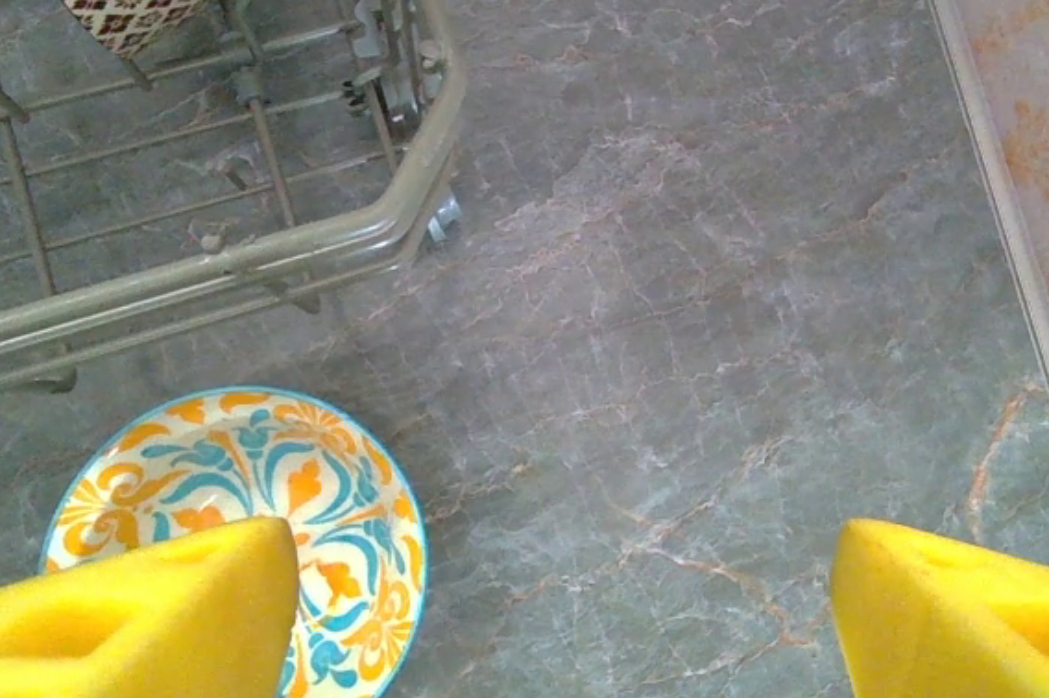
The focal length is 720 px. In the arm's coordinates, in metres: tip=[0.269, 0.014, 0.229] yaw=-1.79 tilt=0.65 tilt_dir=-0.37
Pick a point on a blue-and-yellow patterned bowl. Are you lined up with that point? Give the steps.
Blue-and-yellow patterned bowl: pixel (218, 455)
Spot straight below the gripper: (508, 461)
Offset right in the image: about -0.111 m
Offset up in the image: about 0.004 m
Image right, in the arm's axes = (cos(yaw), sin(yaw)) = (cos(-1.79), sin(-1.79)) = (-0.217, -0.976)
Image up, in the arm's axes = (-sin(yaw), cos(yaw)) = (0.976, -0.217)
Move = offset right * image right + offset up * image up = -0.111 * (-0.217, -0.976) + 0.004 * (0.976, -0.217) = (0.028, 0.107) m
Goal = tip + move = (0.269, 0.014) + (0.028, 0.107) = (0.297, 0.121) m
Length of the move = sqrt(0.028^2 + 0.107^2) = 0.111 m
Lined up (within 0.02 m)? 0.111 >= 0.02, so no
